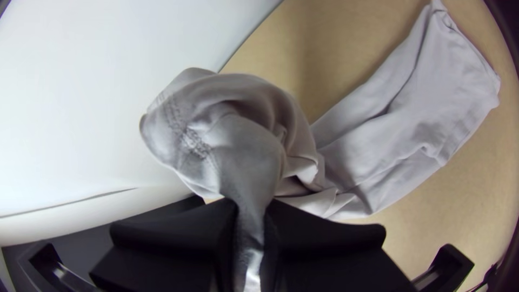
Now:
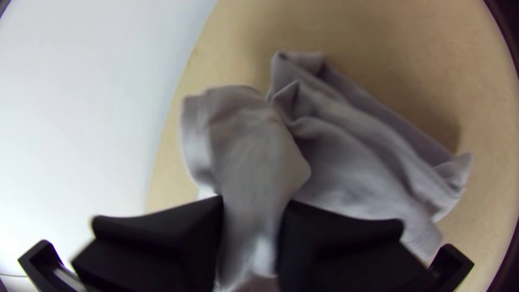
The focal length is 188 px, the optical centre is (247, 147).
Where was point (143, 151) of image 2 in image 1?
[243, 22]
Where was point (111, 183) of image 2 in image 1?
[186, 48]
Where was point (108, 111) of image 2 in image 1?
out of view
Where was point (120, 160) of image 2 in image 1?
[216, 20]
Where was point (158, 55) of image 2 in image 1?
out of view
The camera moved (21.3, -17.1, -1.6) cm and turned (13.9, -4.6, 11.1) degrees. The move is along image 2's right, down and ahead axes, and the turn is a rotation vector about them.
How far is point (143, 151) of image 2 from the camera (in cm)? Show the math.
In image 1: (243, 22)
Lens distortion: too large to triangulate
Estimated depth ~ 37.6 cm
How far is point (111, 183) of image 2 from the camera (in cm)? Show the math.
In image 1: (186, 48)
Lens distortion: too large to triangulate
Estimated depth ~ 35.8 cm
